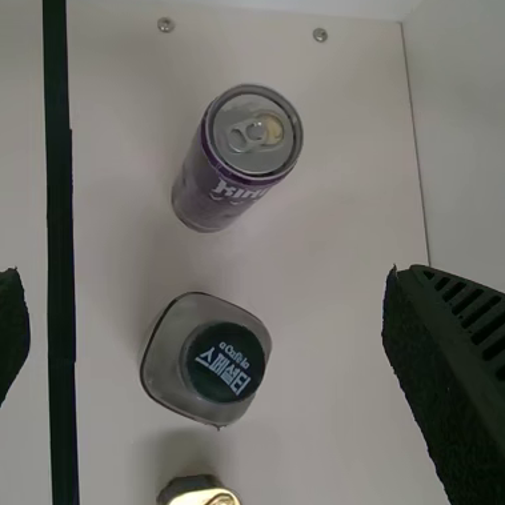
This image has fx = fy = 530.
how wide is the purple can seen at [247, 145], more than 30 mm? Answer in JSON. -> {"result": true}
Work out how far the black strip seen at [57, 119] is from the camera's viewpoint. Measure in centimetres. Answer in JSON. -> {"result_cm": 41}
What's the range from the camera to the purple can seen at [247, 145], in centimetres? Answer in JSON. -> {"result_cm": 28}
